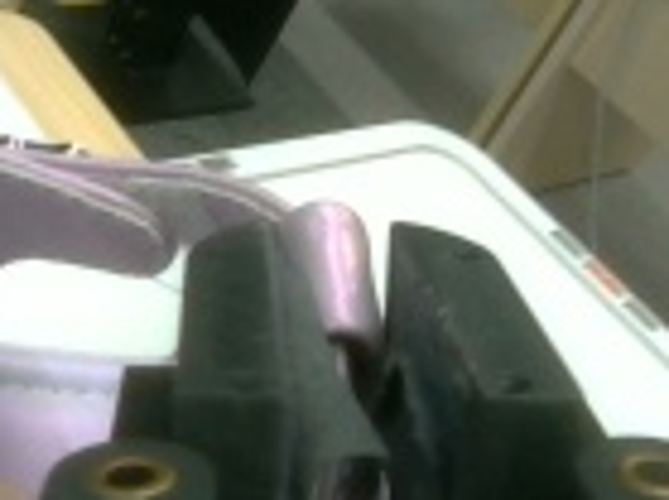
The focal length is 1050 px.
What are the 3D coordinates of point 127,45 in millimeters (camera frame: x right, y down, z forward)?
(-312, -306, 1543)

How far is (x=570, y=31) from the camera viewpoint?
1637 millimetres

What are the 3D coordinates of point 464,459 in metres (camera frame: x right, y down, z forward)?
(0.009, 0.015, 0.078)

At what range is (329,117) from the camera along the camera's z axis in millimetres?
1878

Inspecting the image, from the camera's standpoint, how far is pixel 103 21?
5.059 ft

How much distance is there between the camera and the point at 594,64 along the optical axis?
1634 millimetres

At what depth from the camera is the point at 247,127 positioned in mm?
1740

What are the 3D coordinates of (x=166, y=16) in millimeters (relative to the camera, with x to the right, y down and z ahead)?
(-250, -343, 1520)

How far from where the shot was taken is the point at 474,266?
10.0 cm

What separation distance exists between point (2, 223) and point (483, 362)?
0.344 feet

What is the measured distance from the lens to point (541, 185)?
1.923 metres

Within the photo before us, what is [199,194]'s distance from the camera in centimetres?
16.7

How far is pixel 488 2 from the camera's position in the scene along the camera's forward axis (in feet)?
8.122
